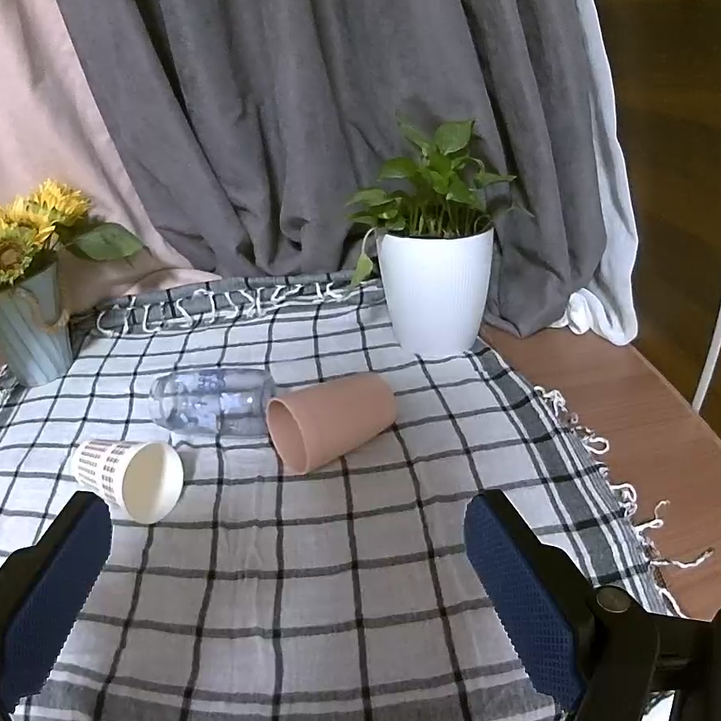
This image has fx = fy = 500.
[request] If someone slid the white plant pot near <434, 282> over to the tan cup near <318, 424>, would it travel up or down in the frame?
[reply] down
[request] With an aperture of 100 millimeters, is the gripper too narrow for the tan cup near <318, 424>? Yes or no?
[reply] No
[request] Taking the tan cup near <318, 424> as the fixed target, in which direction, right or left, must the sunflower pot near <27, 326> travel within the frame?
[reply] right
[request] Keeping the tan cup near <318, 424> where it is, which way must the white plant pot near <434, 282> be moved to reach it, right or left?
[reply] left
